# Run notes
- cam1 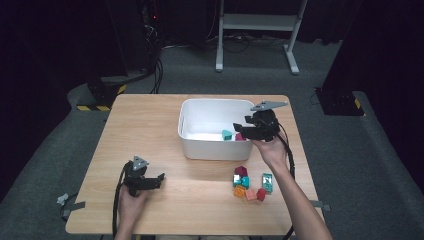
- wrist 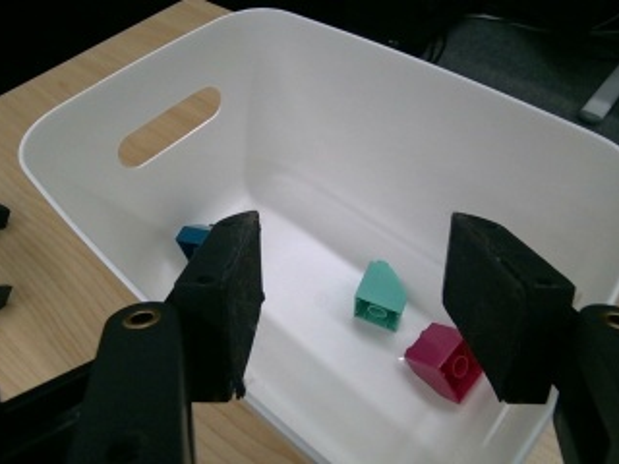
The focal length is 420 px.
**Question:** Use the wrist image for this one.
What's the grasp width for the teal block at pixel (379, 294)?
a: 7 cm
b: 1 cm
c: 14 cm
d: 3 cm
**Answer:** d: 3 cm

